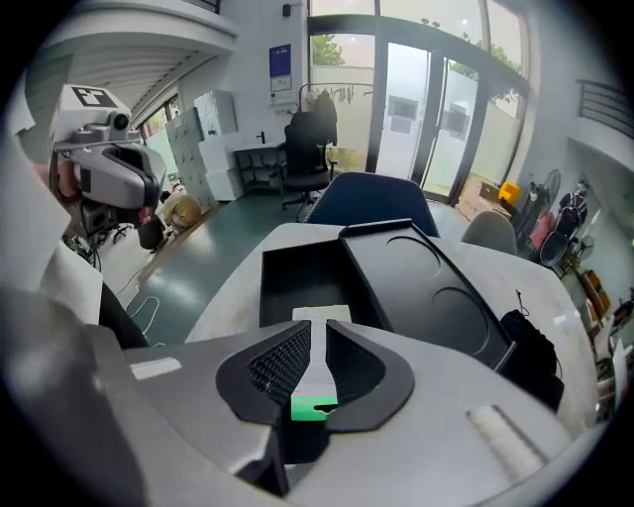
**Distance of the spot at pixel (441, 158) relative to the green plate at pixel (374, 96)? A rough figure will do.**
I don't see any green plate in this image.

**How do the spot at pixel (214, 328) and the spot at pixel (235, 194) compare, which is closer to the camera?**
Looks like the spot at pixel (214, 328).

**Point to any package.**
(318, 341)

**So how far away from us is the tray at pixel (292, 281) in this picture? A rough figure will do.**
The tray at pixel (292, 281) sits about 0.2m away.

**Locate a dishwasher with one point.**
There isn't a dishwasher in this view.

